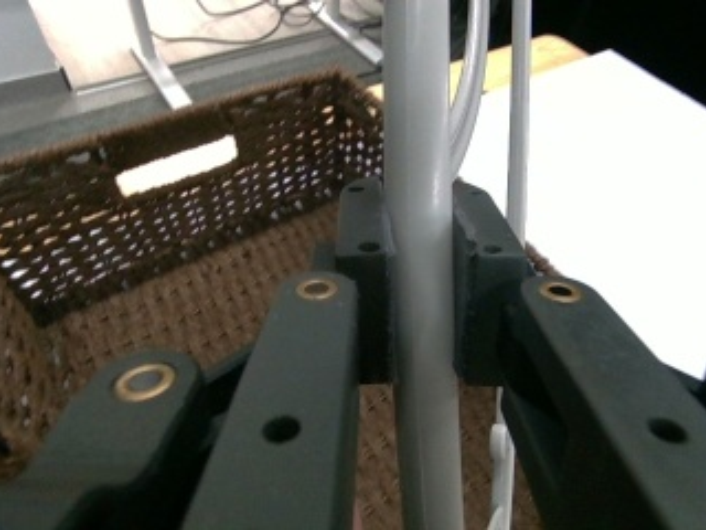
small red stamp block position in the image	no small red stamp block in view
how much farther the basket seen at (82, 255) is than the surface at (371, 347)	24.1 centimeters
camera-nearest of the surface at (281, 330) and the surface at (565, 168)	the surface at (281, 330)
